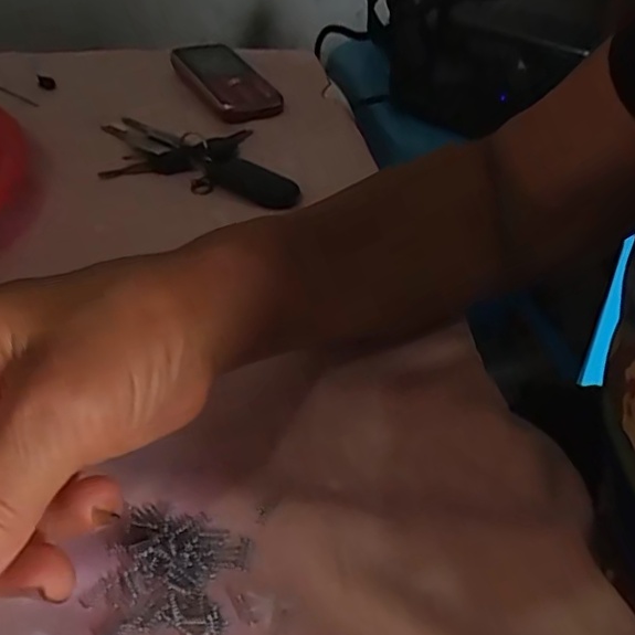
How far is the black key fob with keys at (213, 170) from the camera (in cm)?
42.5
